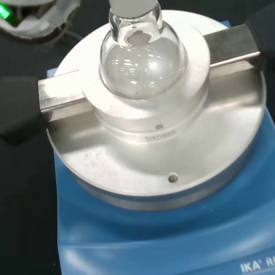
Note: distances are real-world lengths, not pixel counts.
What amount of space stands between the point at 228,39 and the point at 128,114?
0.248ft

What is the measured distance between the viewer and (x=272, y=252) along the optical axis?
20.9cm

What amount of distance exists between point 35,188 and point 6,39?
18.5 centimetres

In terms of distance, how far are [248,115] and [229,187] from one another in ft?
0.160

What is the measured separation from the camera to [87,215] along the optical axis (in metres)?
0.235

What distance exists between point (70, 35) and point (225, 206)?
257 mm

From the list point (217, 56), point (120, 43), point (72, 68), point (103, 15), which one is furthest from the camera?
point (103, 15)

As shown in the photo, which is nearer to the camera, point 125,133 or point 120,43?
point 120,43

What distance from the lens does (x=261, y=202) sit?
22.1 centimetres

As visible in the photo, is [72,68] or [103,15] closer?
[72,68]

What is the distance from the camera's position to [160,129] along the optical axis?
20.4 cm

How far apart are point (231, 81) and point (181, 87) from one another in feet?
0.147

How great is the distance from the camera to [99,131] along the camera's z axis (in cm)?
22.0

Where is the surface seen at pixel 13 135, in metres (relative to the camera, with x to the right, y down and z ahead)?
(-0.073, -0.001, 0.209)

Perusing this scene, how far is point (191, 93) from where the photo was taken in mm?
192

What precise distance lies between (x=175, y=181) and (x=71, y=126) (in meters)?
0.075

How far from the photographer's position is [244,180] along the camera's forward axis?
22.9 cm

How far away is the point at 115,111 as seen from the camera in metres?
0.194

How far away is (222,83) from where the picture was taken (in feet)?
0.713

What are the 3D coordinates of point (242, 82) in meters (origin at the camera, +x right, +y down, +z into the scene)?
(0.065, -0.034, 0.218)

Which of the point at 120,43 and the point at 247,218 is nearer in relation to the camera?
the point at 120,43

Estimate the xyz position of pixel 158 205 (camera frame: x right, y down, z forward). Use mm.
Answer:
(13, 42, 216)

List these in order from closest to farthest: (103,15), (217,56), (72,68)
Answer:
(217,56), (72,68), (103,15)
